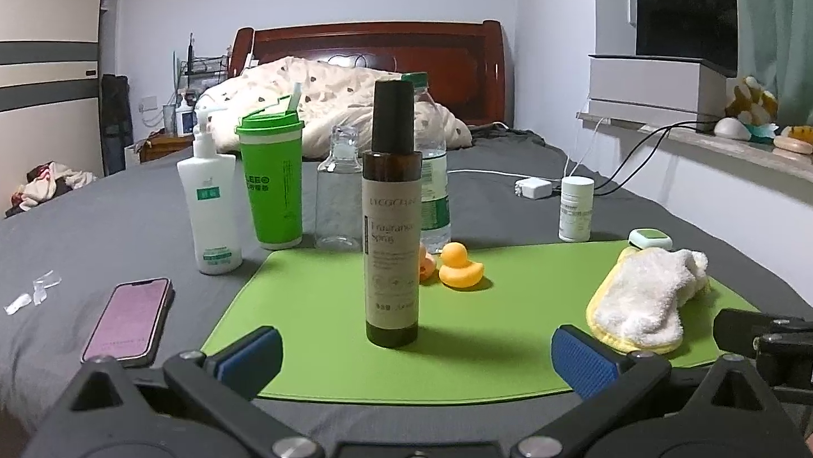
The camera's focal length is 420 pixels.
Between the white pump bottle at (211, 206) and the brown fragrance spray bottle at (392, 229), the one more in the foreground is the brown fragrance spray bottle.
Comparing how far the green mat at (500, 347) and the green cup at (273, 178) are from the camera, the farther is the green cup.
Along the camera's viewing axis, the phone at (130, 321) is 12.6 inches out.
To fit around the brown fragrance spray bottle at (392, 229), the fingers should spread 1.7 inches.
